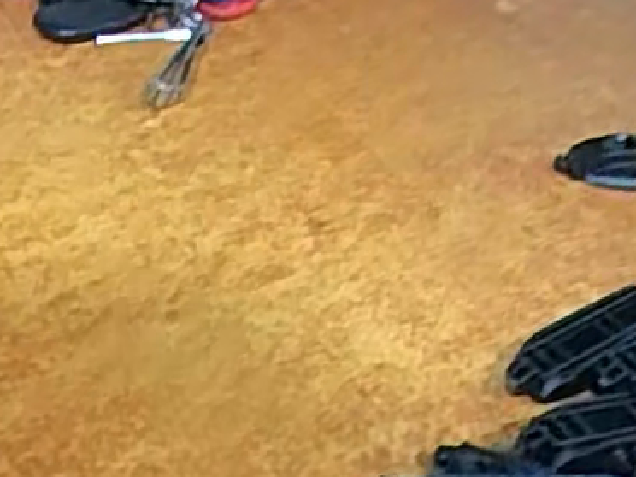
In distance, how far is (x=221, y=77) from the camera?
0.503m

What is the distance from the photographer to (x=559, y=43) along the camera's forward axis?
1.846 ft

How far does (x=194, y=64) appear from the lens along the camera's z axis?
1.642ft

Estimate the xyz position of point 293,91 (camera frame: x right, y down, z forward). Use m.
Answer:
(-0.012, -0.069, 0.499)

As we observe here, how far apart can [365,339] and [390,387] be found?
24mm

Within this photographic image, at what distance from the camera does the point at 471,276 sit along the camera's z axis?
0.406 meters

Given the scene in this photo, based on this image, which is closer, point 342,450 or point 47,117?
point 342,450

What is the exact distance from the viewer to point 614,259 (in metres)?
0.421

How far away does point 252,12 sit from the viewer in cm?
56.0

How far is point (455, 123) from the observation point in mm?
489

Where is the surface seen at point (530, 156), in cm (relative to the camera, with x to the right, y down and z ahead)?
(9.2, -3.6, 47.1)

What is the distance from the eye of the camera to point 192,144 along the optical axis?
18.06 inches

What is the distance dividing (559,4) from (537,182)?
7.09 inches

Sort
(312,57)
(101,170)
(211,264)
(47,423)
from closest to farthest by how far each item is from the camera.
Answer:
1. (47,423)
2. (211,264)
3. (101,170)
4. (312,57)

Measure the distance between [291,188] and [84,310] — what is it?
0.108m

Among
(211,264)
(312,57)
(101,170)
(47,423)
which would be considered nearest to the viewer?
(47,423)

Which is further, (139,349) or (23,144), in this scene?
(23,144)

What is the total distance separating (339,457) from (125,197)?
150 mm

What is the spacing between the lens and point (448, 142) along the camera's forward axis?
0.476 m

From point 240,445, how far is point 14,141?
19.2cm

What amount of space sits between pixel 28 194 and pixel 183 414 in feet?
0.433

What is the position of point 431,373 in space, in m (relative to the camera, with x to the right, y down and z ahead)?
(0.037, 0.044, 0.362)

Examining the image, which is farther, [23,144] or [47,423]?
[23,144]
